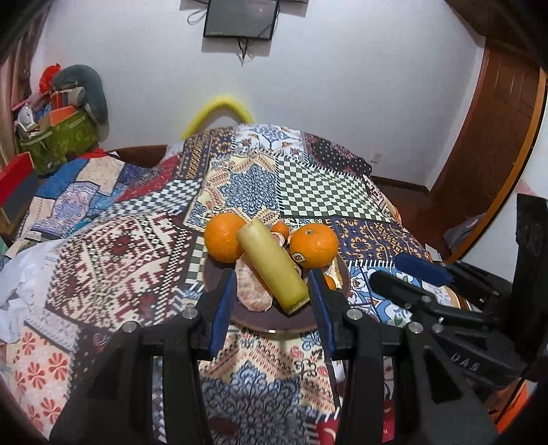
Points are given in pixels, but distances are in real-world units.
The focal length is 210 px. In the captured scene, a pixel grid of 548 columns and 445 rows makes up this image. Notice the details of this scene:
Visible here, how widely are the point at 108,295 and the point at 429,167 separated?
8.119 feet

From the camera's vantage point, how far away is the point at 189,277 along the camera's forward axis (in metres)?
0.244

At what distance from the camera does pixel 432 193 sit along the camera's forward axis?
5.820ft

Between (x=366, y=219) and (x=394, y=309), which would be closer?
(x=394, y=309)

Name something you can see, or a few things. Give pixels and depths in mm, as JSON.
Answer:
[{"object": "pale yellow-green stalk", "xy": [271, 265], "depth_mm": 216}, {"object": "patchwork cloth", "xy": [120, 260], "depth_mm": 227}, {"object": "brown plate", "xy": [274, 323], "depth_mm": 204}, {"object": "peeled citrus segments", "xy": [253, 289], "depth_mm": 225}]

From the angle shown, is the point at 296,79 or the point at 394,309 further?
the point at 296,79

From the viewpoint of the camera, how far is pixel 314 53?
98.4cm

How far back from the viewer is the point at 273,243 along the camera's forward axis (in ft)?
0.736

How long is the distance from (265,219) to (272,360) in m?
0.234

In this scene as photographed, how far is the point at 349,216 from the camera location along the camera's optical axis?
0.403 m

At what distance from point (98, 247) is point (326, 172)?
0.535 m

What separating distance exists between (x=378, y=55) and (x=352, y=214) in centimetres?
136.8

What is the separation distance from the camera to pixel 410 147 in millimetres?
1540

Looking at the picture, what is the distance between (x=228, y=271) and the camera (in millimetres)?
112

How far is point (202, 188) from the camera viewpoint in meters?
0.388

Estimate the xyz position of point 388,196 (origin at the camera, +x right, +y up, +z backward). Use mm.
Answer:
(1008, 216, -1667)

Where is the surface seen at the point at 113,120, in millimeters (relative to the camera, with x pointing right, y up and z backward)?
(-1139, 711, -1039)

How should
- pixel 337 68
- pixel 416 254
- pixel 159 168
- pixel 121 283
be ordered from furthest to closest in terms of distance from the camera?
pixel 337 68
pixel 159 168
pixel 416 254
pixel 121 283
